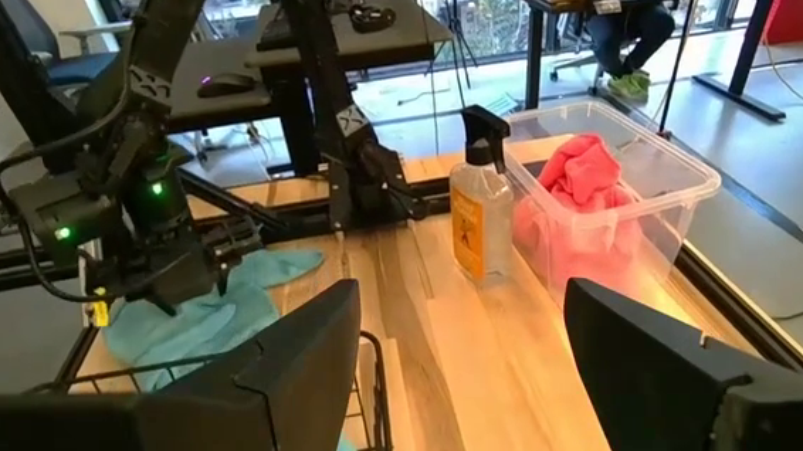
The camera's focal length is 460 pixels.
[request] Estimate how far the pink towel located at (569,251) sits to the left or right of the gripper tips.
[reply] right by 5.9 in
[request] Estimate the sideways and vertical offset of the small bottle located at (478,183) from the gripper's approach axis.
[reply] right by 1.8 in and down by 3.4 in
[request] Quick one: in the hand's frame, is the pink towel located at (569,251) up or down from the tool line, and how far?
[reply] down by 6.3 in
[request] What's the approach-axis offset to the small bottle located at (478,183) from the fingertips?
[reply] about 15.5 in
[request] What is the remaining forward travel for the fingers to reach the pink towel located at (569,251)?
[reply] about 14.7 in
